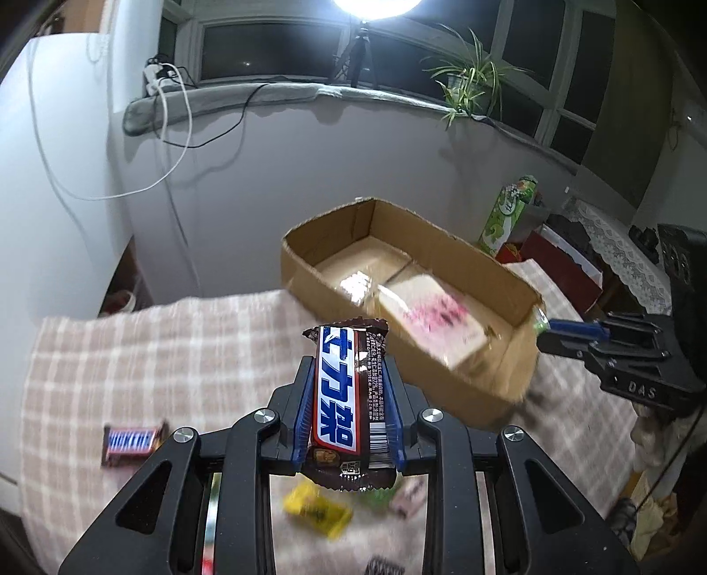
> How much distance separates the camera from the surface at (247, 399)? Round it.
Depth: 8 inches.
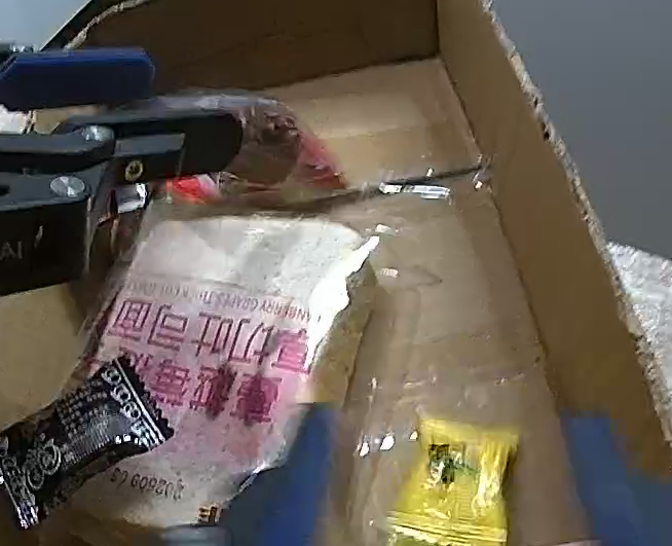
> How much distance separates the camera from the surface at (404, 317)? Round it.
Depth: 8 inches.
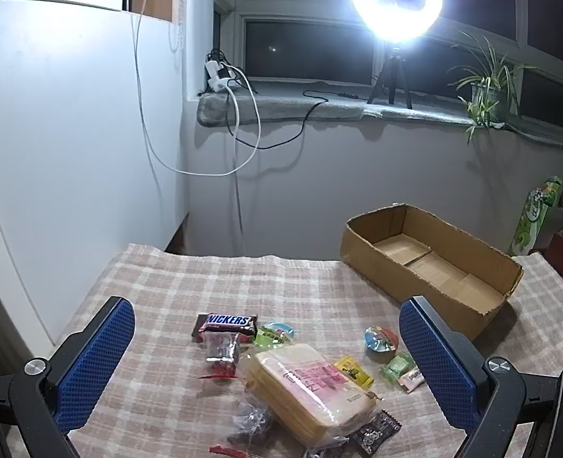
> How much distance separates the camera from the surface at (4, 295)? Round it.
Depth: 8 inches.
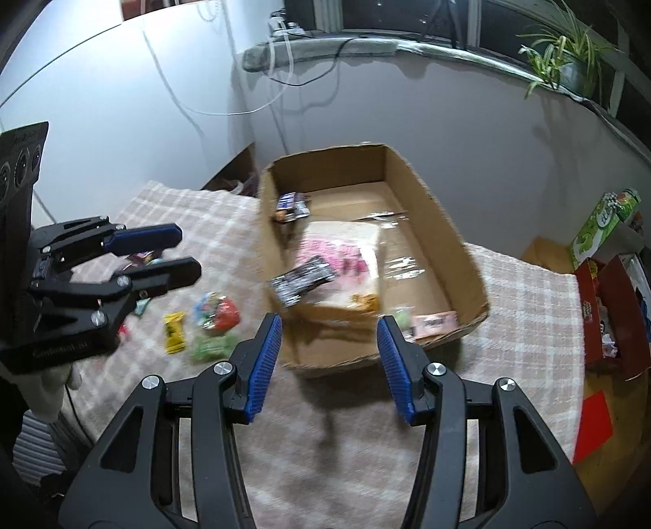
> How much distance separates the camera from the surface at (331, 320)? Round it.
Depth: 8 inches.
